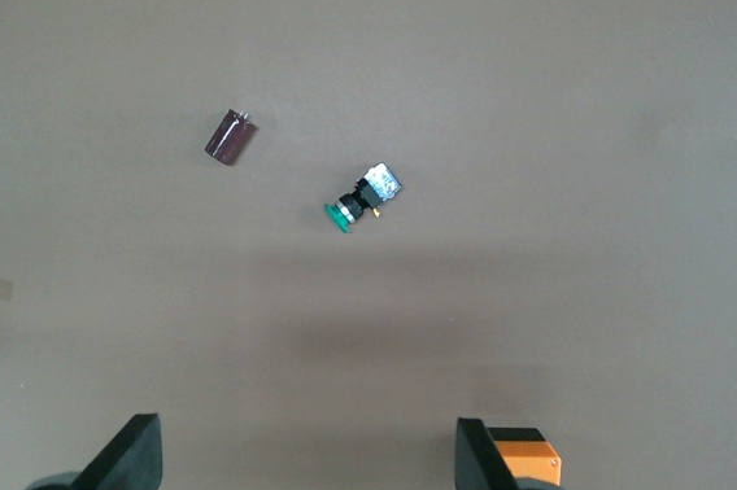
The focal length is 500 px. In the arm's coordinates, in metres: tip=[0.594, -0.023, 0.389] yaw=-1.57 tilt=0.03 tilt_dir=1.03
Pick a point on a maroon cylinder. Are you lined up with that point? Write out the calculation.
Maroon cylinder: at (236, 130)
Where the gripper would land: (341, 264)
Gap right in the image ≈ -0.104 m
Gap up in the image ≈ 0.144 m
Image right, in the arm's axes = (cos(yaw), sin(yaw)) = (cos(-1.57), sin(-1.57)) = (0.001, -1.000)
Image up, in the arm's axes = (-sin(yaw), cos(yaw)) = (1.000, 0.001)
Move = gap right × image right + gap up × image up = -0.104 × (0.001, -1.000) + 0.144 × (1.000, 0.001) = (0.144, 0.104) m
Goal = tip + move = (0.594, -0.023) + (0.144, 0.104) = (0.738, 0.081) m
Distance to move = √(0.144² + 0.104²) = 0.178 m
Lined up (within 0.02 m)? 0.178 ≥ 0.02, so no
